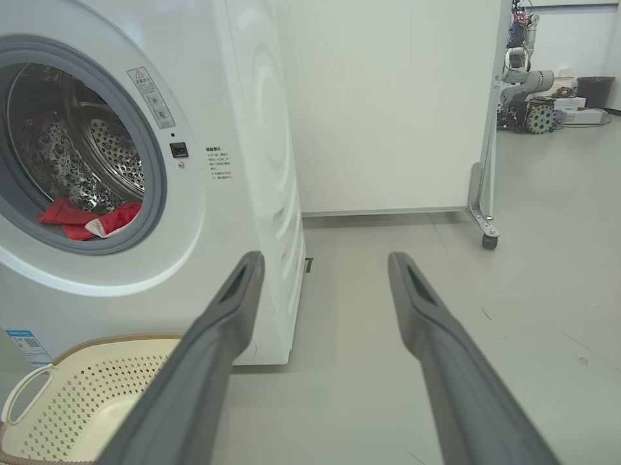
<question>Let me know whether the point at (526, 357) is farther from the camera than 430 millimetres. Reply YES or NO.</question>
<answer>YES</answer>
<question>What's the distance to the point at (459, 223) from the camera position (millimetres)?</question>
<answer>approx. 1155 millimetres</answer>
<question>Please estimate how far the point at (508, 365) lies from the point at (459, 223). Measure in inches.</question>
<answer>approx. 24.9 inches</answer>
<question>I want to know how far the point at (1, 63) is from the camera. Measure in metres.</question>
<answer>approx. 0.412 metres</answer>
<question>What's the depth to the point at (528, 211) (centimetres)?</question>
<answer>approx. 118.5 centimetres</answer>
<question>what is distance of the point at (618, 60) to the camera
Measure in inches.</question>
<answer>approx. 84.4 inches</answer>
